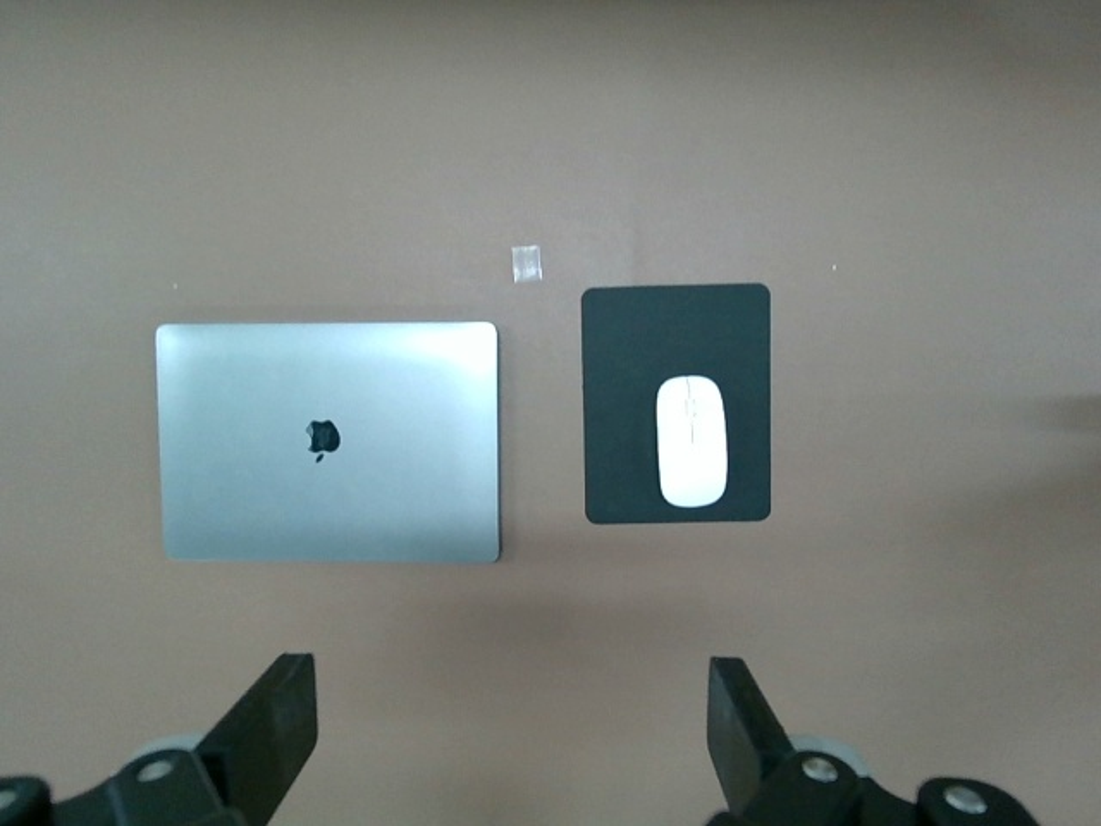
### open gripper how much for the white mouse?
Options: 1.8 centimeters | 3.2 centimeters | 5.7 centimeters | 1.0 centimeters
5.7 centimeters

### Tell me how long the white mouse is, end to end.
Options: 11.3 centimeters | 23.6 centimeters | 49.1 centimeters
11.3 centimeters

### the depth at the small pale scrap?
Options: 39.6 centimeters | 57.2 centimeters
57.2 centimeters

